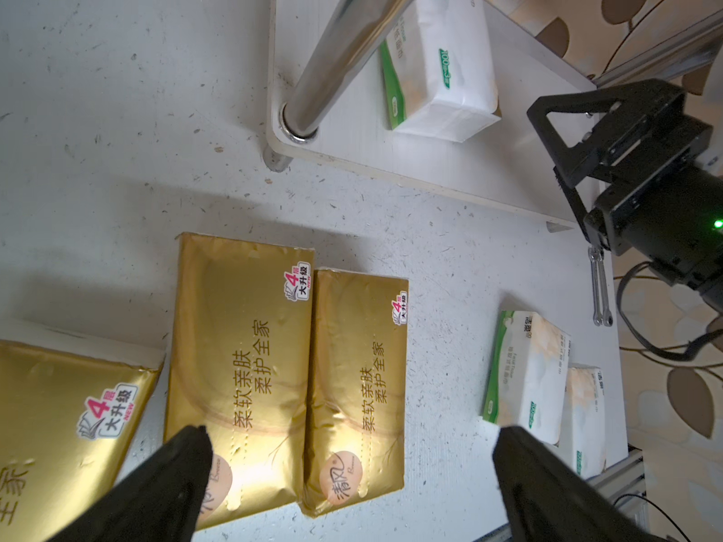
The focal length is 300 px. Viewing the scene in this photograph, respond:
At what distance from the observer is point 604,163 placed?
0.208 metres

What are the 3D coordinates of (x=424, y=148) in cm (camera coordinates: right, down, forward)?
(5.7, -10.6, 28.1)

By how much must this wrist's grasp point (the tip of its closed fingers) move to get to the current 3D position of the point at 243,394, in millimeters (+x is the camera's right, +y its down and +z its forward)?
(-66, 17, 79)

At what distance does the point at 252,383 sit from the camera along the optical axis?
0.581ft

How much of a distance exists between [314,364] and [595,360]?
0.570m

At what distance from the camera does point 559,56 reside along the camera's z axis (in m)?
0.589

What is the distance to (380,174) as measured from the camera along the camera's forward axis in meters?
0.262

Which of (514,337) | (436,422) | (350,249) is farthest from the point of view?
(514,337)

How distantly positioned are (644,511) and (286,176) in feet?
2.828

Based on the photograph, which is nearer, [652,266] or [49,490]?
[49,490]

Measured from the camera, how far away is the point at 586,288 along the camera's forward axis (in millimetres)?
557

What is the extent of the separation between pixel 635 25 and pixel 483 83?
0.582 meters

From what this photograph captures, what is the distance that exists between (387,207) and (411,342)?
0.144 meters

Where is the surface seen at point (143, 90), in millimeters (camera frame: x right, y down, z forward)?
(-166, -129, 225)

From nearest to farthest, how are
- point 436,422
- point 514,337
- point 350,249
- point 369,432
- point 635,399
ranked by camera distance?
point 369,432 < point 350,249 < point 436,422 < point 514,337 < point 635,399

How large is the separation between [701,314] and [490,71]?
636 mm

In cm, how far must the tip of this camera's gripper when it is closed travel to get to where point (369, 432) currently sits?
13.2

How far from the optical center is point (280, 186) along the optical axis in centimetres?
27.6

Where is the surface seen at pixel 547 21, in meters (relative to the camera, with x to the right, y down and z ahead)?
(0.333, -0.420, 0.551)

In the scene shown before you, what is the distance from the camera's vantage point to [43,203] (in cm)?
19.1

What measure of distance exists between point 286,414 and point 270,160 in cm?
19.1

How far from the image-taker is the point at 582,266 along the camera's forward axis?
1.821ft

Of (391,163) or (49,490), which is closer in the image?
(49,490)

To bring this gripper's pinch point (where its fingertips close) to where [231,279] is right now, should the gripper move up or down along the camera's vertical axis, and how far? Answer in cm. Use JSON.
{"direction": "up", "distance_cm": 4.5}

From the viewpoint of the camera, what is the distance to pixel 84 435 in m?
0.139

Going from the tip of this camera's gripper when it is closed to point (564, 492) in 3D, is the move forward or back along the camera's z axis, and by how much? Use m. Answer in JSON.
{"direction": "back", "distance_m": 0.026}

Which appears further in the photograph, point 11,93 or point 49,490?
point 11,93
